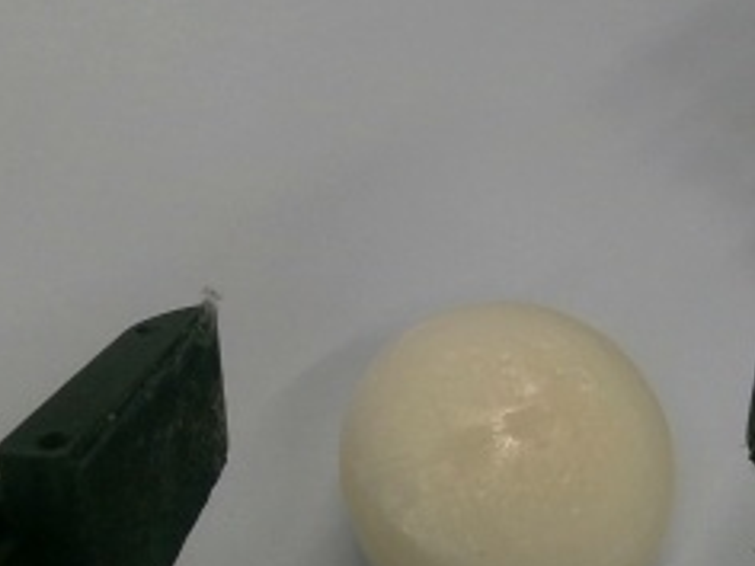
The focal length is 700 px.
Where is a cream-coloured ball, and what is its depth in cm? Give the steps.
Position in the image: (507, 468)
Opposite edges: (343, 473), (673, 473)
Span in the image = 673 - 343 = 330 px
Actual span ≈ 6.4 cm
Distance from the camera = focal length * actual span / span in the image = 700 * 6.4 / 330 = 13.6 cm
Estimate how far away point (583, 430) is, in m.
0.131
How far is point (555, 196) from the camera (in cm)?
21.4
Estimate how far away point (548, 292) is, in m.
0.194
